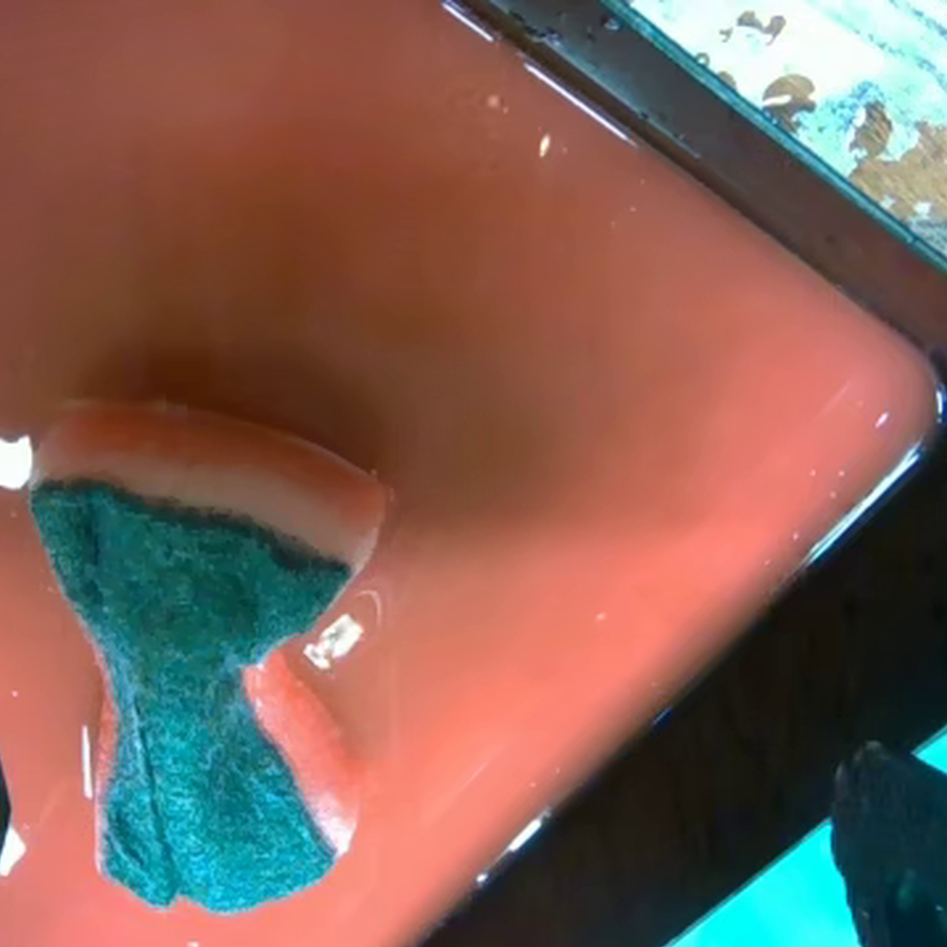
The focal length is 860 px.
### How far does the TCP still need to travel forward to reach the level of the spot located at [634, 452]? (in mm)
64 millimetres

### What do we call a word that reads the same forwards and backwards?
A word that reads the same in both directions is called a palindrome.

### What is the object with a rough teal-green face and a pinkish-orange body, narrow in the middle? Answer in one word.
Sponge

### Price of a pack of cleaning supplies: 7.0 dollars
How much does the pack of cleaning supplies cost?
7.0 dollars

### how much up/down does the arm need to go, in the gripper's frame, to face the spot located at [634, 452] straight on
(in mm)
11 millimetres up

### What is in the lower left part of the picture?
A two-coloured scrubbing sponge

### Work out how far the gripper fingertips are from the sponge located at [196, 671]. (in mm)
52 millimetres

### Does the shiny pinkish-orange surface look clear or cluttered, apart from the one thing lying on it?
Mostly clear

